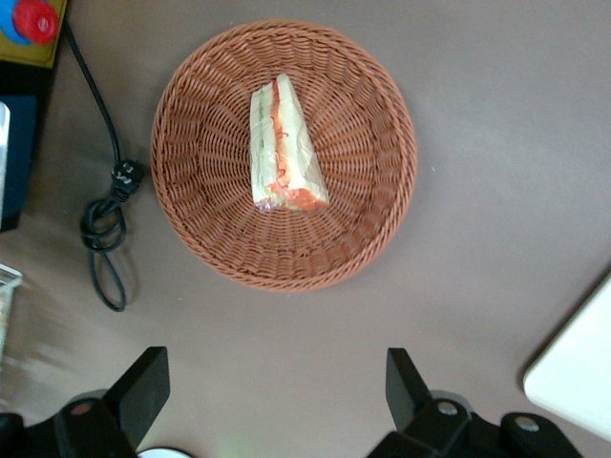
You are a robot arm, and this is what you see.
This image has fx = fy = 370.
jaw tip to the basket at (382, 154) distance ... 30.8 cm
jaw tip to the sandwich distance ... 23.2 cm
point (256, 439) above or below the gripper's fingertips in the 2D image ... below
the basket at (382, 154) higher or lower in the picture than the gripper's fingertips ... higher
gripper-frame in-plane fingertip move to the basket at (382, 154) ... right: 9.8 cm, up: 9.9 cm
